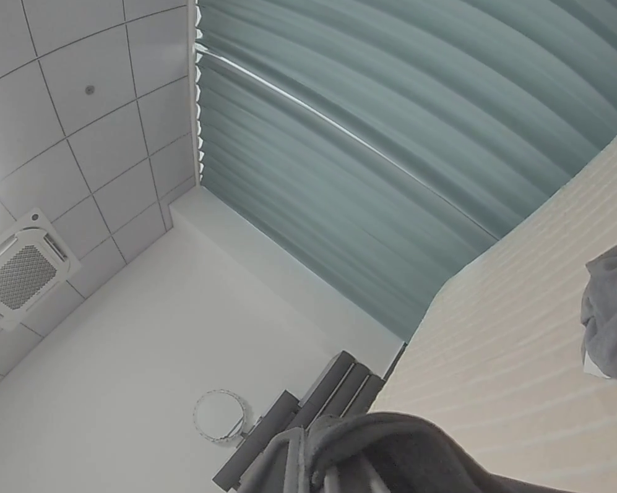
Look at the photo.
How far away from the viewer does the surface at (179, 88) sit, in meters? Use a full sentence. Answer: The z-distance from the camera to the surface at (179, 88) is 2.413 m.
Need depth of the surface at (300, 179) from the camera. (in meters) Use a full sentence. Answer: The estimated depth of the surface at (300, 179) from the camera is 2.528 m.
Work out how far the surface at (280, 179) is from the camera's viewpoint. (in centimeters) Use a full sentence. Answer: The surface at (280, 179) is at a depth of 266.3 cm.
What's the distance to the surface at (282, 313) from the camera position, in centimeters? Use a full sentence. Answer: In camera coordinates, the surface at (282, 313) has a depth of 317.7 cm.
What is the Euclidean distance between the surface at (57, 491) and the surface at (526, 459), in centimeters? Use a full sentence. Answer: The distance separating the surface at (57, 491) and the surface at (526, 459) is roughly 372.5 cm.
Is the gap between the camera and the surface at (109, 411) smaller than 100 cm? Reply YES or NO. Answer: NO
